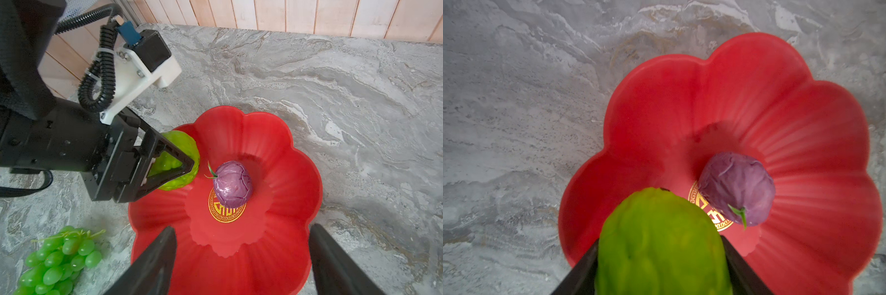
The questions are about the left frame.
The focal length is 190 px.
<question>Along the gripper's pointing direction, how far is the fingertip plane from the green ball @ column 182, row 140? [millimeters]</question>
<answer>Roughly 145 millimeters.</answer>
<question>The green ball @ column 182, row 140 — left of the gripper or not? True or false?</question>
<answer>True.</answer>
